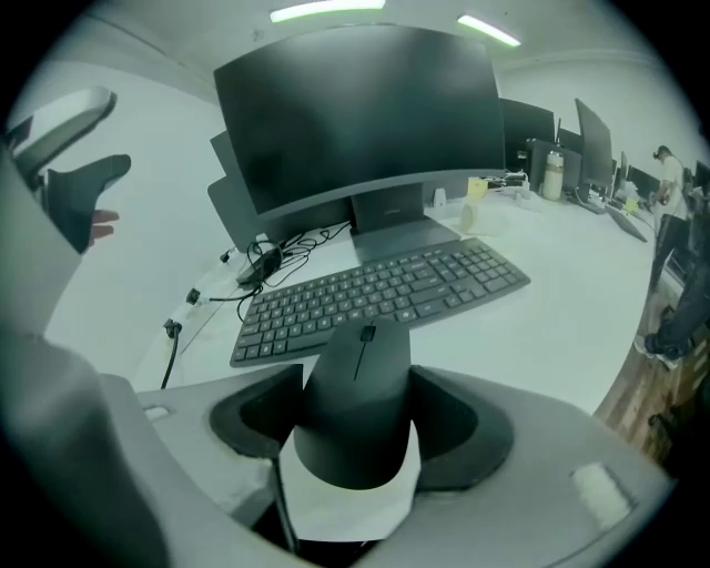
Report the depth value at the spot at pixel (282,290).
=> Roughly 0.268 metres.
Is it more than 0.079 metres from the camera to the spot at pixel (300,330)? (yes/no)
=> Yes.
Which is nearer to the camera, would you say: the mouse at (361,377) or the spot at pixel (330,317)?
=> The mouse at (361,377).
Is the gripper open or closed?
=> The gripper is partly open, with its jaws on either side of a computer mouse.
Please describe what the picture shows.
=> The picture shows a wide-angle view from a gripper holding a dark computer mouse above a white desk, with a keyboard, a large monitor and cables in front of it, and further screens and people in the background.
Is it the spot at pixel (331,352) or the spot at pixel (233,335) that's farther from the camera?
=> The spot at pixel (233,335).
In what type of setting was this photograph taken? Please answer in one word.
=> Office
